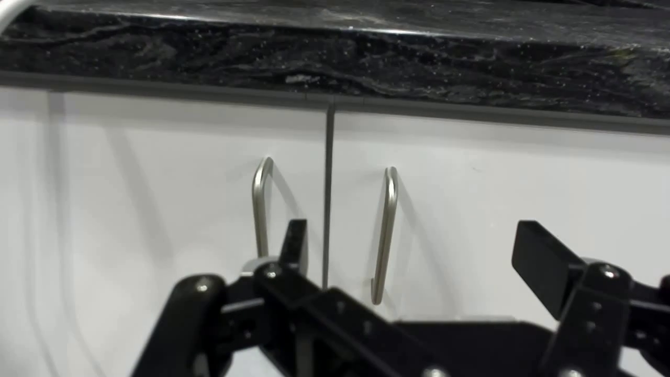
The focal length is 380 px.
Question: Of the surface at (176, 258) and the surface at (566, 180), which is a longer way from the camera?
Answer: It's the surface at (176, 258).

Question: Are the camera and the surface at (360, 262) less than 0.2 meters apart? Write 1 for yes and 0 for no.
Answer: 0

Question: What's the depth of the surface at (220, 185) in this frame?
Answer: The camera is 0.276 meters from the surface at (220, 185).

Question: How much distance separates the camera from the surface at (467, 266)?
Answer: Estimated at 0.287 meters.

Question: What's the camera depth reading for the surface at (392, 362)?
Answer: It's about 0.072 meters away.

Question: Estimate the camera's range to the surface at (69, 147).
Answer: Estimated at 0.274 meters.

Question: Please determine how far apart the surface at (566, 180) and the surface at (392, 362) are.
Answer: It comes to 0.228 meters.

